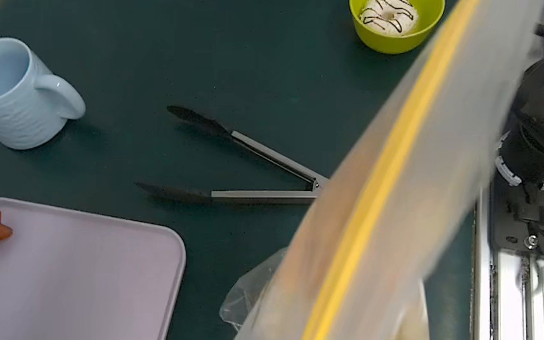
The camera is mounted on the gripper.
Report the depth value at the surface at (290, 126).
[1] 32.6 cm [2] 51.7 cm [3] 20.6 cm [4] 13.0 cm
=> 2
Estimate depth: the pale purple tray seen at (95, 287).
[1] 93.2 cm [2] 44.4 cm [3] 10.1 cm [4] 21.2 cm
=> 2
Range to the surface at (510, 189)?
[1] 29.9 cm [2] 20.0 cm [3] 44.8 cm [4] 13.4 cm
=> 3
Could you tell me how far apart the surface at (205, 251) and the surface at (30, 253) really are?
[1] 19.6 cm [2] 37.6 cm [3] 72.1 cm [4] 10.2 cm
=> 1
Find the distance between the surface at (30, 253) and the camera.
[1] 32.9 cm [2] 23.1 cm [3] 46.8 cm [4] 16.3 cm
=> 3
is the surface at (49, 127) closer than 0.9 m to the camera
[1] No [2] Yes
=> 2
